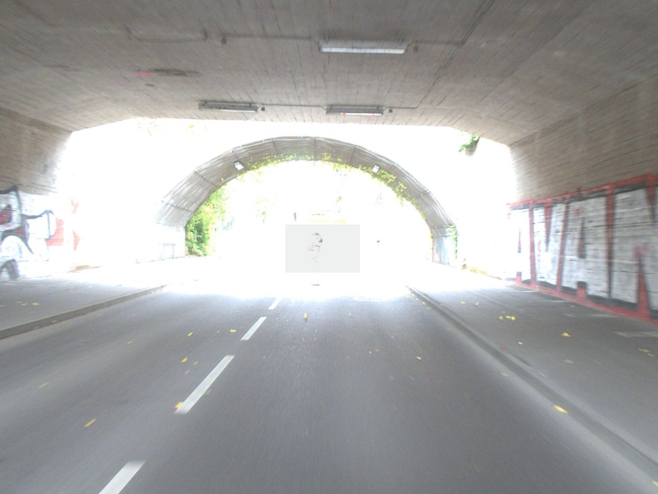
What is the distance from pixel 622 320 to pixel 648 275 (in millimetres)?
913

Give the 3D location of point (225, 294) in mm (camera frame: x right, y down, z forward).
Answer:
(-2739, 1179, 19067)

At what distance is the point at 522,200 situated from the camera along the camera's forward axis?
21712 mm

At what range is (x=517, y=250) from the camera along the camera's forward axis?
22.1 m

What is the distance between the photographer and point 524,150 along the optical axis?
2182 centimetres

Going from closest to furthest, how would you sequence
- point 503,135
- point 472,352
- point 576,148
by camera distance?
point 472,352 → point 576,148 → point 503,135

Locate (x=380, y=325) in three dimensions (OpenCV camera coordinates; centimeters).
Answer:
(90, 131, 1255)

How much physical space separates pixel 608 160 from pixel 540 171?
5.06 m

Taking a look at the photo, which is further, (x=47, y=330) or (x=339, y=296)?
(x=339, y=296)

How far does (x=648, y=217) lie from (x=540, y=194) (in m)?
7.00

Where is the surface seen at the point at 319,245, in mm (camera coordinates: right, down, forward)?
(-538, -67, 42835)

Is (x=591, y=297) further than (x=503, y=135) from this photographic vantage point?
No

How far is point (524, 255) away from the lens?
2140cm

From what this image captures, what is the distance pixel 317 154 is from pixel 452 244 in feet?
30.1

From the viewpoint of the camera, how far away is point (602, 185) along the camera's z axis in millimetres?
15172

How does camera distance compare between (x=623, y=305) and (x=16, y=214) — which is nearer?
(x=623, y=305)

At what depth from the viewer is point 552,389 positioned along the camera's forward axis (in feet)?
23.7

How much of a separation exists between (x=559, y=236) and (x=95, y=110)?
13.2m

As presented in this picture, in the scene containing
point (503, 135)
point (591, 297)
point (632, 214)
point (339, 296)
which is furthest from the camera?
point (503, 135)

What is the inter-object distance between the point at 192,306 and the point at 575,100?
948 centimetres

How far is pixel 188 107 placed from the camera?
2048 cm

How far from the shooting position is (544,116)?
1813 cm

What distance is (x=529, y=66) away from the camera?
14.3 metres
